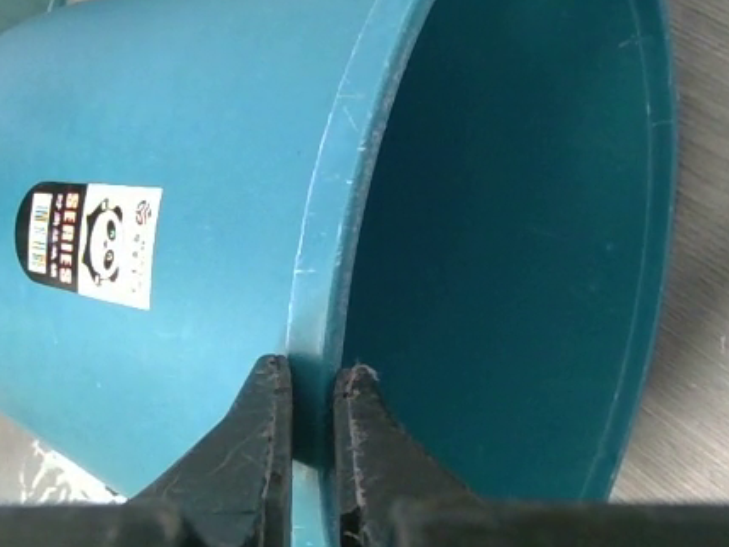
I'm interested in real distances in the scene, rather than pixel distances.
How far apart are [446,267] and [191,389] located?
160 mm

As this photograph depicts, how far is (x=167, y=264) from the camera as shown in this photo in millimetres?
165

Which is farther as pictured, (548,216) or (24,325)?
(548,216)

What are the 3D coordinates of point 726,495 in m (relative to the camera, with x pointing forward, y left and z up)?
(0.322, -0.157, -0.097)

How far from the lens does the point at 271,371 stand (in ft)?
0.422

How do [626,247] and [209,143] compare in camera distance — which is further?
[626,247]

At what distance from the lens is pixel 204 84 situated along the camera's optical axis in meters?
0.169

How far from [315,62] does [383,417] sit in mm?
79

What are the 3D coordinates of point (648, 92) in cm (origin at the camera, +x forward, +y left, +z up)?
(26.9, -10.2, 6.5)

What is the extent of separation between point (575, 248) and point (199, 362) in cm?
18.0

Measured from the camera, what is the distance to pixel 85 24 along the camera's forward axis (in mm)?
218

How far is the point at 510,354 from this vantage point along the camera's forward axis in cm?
29.5

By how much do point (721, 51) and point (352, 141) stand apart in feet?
0.769

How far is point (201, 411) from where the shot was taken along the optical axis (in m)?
0.162

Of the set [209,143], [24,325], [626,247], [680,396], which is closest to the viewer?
[209,143]

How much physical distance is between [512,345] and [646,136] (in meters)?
0.093

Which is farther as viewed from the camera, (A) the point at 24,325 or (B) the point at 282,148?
(A) the point at 24,325

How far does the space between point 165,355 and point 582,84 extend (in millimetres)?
185

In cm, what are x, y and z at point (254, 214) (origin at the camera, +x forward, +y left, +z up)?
(15.1, 2.3, 1.2)

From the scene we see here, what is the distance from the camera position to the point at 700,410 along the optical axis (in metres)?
0.324

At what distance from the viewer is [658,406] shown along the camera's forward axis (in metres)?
0.333

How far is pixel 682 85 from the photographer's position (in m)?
0.315

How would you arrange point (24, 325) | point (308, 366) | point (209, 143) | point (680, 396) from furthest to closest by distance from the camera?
1. point (680, 396)
2. point (24, 325)
3. point (209, 143)
4. point (308, 366)
